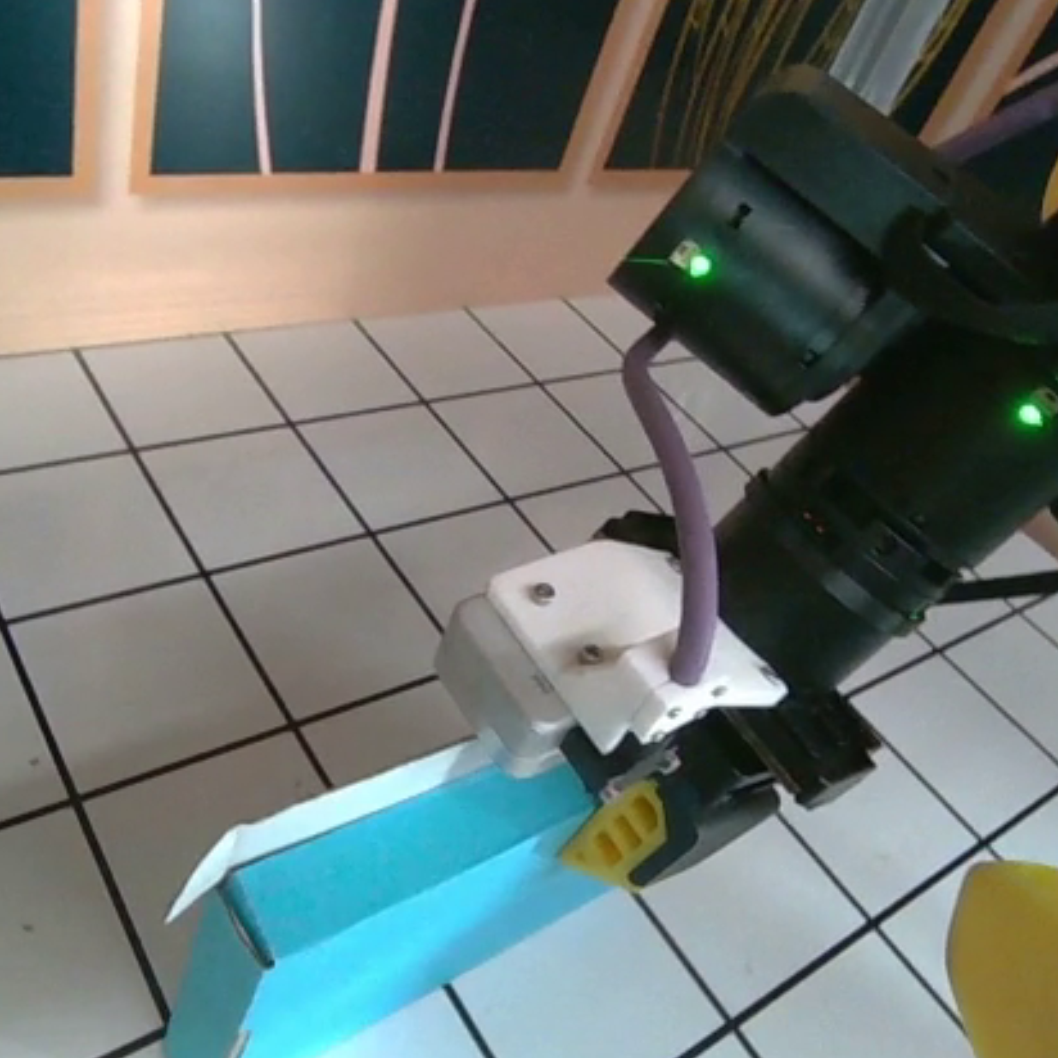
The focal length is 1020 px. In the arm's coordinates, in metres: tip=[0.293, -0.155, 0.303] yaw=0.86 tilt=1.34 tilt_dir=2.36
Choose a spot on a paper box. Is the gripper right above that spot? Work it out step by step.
Paper box: pixel (327, 933)
Where the gripper would land: below the picture
Error right in the picture ≈ 0.014 m
Error up in the picture ≈ 0.085 m
Picture right, in the arm's axes = (cos(yaw), sin(yaw)) = (cos(0.86), sin(0.86)) = (0.652, 0.758)
Picture up, in the arm's axes = (-sin(yaw), cos(yaw)) = (-0.758, 0.652)
Move = error right × picture right + error up × picture up = 0.014 × (0.652, 0.758) + 0.085 × (-0.758, 0.652) = (-0.055, 0.066) m
Goal = tip + move = (0.293, -0.155) + (-0.055, 0.066) = (0.238, -0.089) m
Distance to move = √((-0.055)² + 0.066²) = 0.086 m
Lined up (within 0.02 m)? 0.086 ≥ 0.02, so no
